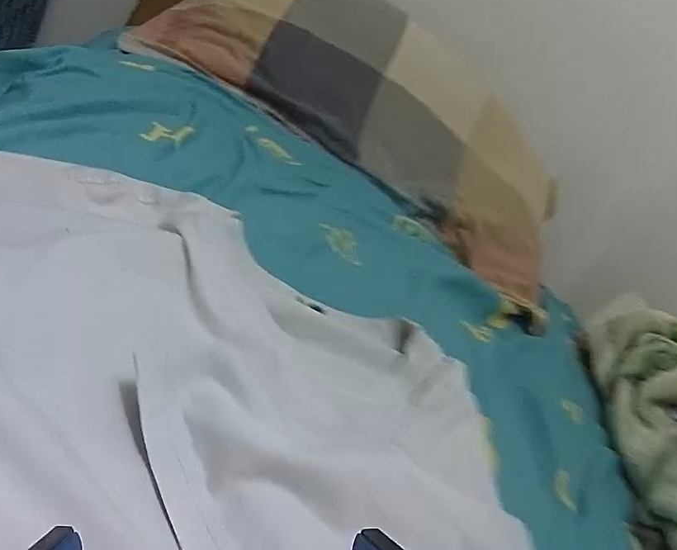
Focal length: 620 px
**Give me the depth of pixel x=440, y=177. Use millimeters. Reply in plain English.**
The estimated depth of pixel x=440, y=177 from the camera is 887mm.

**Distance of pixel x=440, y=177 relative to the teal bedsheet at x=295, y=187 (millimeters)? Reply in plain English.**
Going straight from the teal bedsheet at x=295, y=187 to pixel x=440, y=177 covers 358mm.

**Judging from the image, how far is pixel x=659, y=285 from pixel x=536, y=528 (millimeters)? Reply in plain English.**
The 3D distance between pixel x=659, y=285 and pixel x=536, y=528 comes to 989mm.

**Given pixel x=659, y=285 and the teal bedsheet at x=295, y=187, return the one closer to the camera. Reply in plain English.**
Between pixel x=659, y=285 and the teal bedsheet at x=295, y=187, the one more in the foreground is the teal bedsheet at x=295, y=187.

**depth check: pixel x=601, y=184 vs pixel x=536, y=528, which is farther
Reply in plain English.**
From the camera's viewpoint, the farther of pixel x=601, y=184 and pixel x=536, y=528 is pixel x=601, y=184.

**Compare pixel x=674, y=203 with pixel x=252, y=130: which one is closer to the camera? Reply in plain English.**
Of pixel x=674, y=203 and pixel x=252, y=130, the lower depth value goes to pixel x=252, y=130.

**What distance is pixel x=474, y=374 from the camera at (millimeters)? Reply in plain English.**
The image puts pixel x=474, y=374 at a depth of 555mm.

